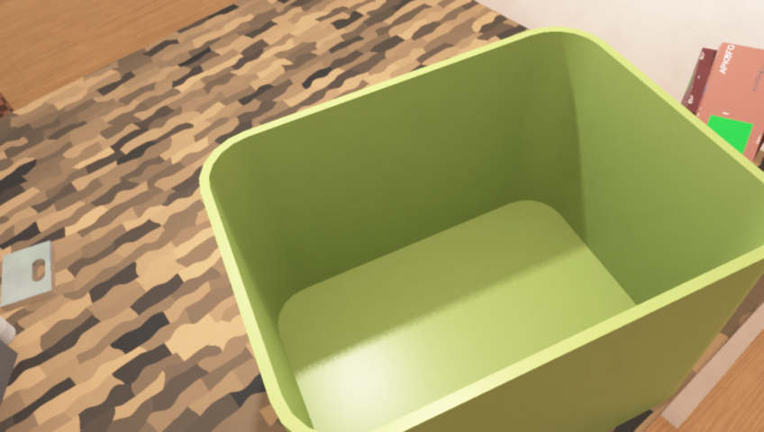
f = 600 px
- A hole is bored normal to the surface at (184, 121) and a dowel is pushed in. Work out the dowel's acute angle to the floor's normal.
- 0 deg.
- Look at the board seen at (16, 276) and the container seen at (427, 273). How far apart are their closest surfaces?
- 25 cm.
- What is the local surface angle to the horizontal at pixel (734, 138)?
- 45 deg.
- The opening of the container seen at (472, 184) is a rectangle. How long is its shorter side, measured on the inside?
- 24 cm.
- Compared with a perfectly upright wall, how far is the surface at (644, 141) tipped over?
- 0 deg.
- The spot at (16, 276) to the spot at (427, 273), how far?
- 45 cm.
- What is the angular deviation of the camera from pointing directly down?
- 39 deg.
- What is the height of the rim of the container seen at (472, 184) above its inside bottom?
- 22 cm.
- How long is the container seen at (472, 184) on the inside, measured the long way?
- 32 cm.
